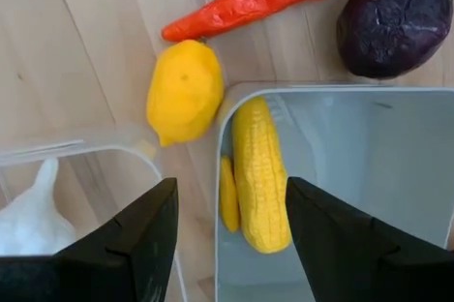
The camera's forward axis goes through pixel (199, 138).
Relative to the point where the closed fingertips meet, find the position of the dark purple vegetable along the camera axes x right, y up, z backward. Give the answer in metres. 0.097, 0.084, -0.064
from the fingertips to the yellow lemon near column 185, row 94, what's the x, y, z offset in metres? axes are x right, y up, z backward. -0.020, 0.045, -0.074
